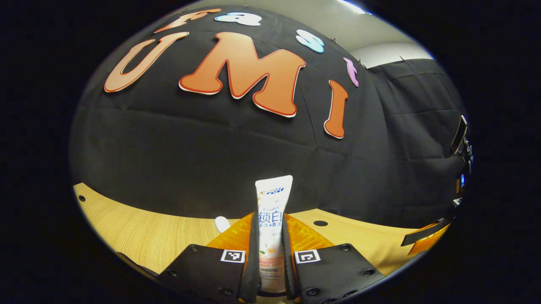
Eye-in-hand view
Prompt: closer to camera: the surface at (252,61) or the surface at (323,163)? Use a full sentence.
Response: Checking the surface at (252,61) against the surface at (323,163), the one with less depth is the surface at (252,61).

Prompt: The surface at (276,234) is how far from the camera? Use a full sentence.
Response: The distance from the camera to the surface at (276,234) comes out to 4.0in.

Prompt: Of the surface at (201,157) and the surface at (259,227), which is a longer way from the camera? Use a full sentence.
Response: Checking the surface at (201,157) against the surface at (259,227), the farther from the camera turns out to be the surface at (201,157).

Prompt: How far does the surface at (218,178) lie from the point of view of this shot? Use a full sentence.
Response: Seen from the camera, the surface at (218,178) lies at a depth of 14.7in.

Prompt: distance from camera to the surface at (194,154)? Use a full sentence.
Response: In camera coordinates, the surface at (194,154) has a depth of 13.0in.

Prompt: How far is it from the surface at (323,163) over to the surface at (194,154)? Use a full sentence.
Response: The distance from the surface at (323,163) to the surface at (194,154) is 19.8in.

